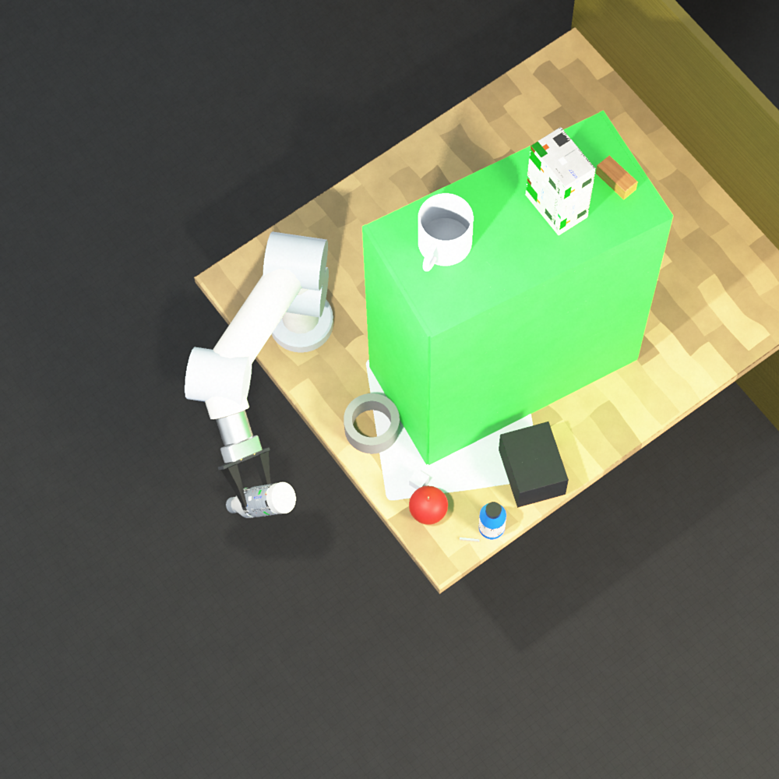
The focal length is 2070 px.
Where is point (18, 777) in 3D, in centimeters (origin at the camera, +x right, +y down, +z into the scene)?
(-79.8, 83.4, 445.0)

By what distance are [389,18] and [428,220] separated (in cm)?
178.3

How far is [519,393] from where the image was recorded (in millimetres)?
3912

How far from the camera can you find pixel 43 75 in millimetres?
5123

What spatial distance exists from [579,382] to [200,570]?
3.524 feet

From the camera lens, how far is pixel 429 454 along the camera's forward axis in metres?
3.953

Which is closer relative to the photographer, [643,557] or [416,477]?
[416,477]

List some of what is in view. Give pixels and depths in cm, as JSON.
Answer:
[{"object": "bottle", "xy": [492, 520], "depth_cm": 387.2}]

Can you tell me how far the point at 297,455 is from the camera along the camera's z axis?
186.16 inches

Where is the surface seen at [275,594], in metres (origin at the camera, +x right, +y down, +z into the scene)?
(-0.254, 0.456, 4.601)

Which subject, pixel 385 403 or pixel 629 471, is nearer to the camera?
pixel 385 403

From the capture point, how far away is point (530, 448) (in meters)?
3.929

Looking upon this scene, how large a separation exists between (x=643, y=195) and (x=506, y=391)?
51.1 cm

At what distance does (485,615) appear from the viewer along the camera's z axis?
180.22 inches

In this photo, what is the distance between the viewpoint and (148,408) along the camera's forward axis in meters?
4.777

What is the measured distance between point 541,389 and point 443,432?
0.706 ft

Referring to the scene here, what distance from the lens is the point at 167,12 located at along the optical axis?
5190 millimetres

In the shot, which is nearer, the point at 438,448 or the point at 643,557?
the point at 438,448
